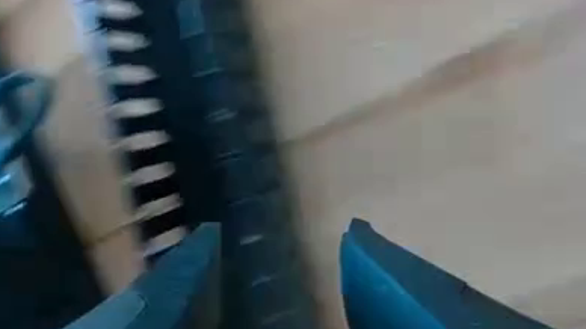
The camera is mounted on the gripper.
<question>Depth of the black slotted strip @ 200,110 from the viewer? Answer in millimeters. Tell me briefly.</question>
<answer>It's about 202 millimetres away.</answer>
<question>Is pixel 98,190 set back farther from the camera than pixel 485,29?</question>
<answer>yes</answer>
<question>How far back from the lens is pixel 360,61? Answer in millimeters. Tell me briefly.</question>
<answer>Somewhere near 203 millimetres.</answer>
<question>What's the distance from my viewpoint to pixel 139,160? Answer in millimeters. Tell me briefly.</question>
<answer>Pixel 139,160 sits about 208 millimetres away.</answer>
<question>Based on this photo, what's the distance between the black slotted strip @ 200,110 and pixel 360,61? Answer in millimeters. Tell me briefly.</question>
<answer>Somewhere around 69 millimetres.</answer>
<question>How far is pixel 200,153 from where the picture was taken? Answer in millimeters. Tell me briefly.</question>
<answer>It's about 204 millimetres away.</answer>
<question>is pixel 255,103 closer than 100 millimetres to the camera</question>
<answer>no</answer>
